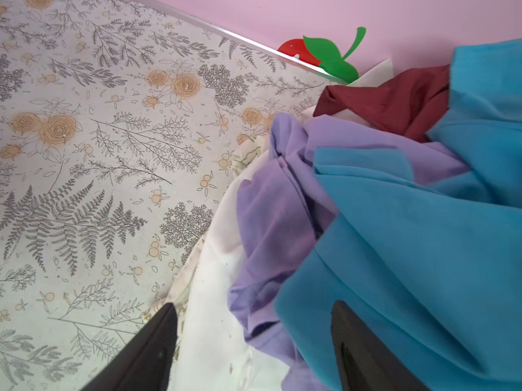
When the blue garment at (446, 258) is dragged toward the photo's centre, which side of it trails, left or right?
right
Suppose the blue garment at (446, 258) gets bumped leftward in the photo. Does that move it toward the centre?
yes
